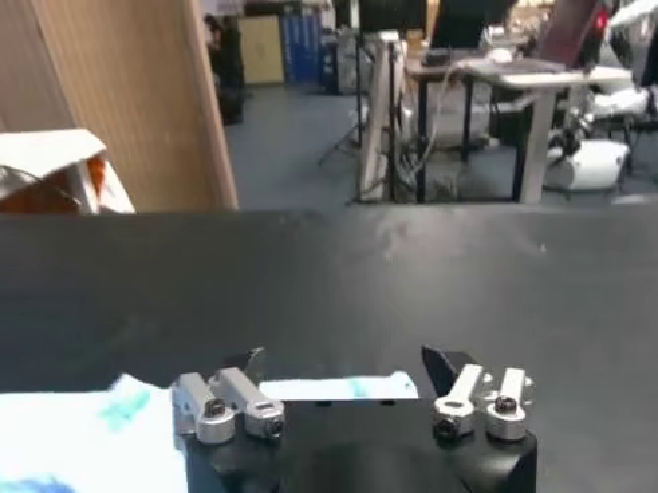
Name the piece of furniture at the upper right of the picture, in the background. A desk with a light-coloured top
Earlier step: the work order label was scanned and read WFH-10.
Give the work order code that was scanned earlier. WFH-10
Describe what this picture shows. A robot gripper is held over a dark tabletop with white and light-blue material on it, and a cluttered workspace with desks and equipment is in the background.
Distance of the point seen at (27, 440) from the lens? approximately 26 cm
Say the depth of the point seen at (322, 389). approximately 29 cm
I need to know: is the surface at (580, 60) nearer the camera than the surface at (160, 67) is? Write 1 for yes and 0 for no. 1
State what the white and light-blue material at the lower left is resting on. It is resting on the dark tabletop.
